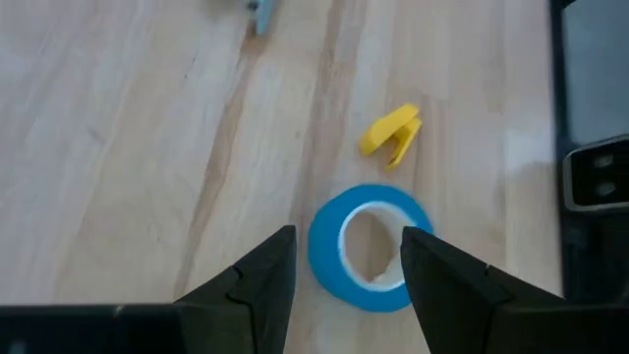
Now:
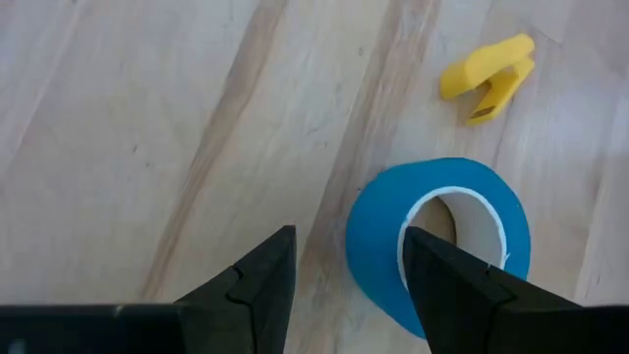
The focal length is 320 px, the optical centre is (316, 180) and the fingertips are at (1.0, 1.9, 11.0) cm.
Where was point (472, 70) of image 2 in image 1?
[375, 134]
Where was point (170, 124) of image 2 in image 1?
[170, 210]
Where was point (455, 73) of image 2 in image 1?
[366, 138]
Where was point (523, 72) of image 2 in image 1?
[414, 129]
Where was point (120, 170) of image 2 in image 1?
[140, 247]
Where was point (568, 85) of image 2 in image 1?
[461, 128]
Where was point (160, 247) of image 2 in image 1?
[175, 289]
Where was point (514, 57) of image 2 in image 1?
[404, 120]
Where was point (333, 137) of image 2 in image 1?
[286, 196]
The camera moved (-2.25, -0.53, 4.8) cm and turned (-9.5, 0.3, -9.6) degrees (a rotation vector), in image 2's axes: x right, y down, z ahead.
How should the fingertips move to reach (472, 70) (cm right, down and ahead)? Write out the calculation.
Same point in image 1: (375, 134)
Lens distortion: small
With the camera's turn undone = (375, 134) rotated by (9.5, -0.3, 9.6) degrees = (387, 89)
Disparity in x = 387 - 472 = -85 px
Pixels from centre = 387 - 316 = 71 px
Depth = (focal length · move right - pixels from centre · move ahead) / disparity = (320 · (-2.25) - 71 · 4.8) / (-85) = (-720 - 340.8) / (-85) = -1060.8 / (-85) = 12.5 cm
Right of the camera = (x - centre x) · depth / focal length = (472 - 316) · 12.5 / 320 = 6.1 cm
Down from the camera = (y - centre y) · depth / focal length = (70 - 180) · 12.5 / 320 = -4.3 cm
From the fingertips = (right, down, depth) - fingertips = (6.1, -4.3, 12.5) - (1.0, 1.9, 11.0) = (5.1, -6.2, 1.5) cm
Between the fingers? no
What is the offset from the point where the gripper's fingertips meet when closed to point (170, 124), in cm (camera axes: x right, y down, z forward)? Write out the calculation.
Same point in image 1: (170, 210)
Lens distortion: small
With the camera's turn undone = (170, 210) rotated by (9.5, -0.3, 9.6) degrees = (169, 132)
Disparity in y = 132 - 124 = 8 px, too small to triangulate
Depth by eye ≈ 10.5 cm
Right of the camera = (x - centre x) · depth / focal length = (170 - 316) · 10.5 / 320 = -4.8 cm
Down from the camera = (y - centre y) · depth / focal length = (124 - 180) · 10.5 / 320 = -1.8 cm
From the fingertips = (right, down, depth) - fingertips = (-4.8, -1.8, 10.5) - (1.0, 1.9, 11.0) = (-5.8, -3.7, -0.5) cm
Between the fingers? no
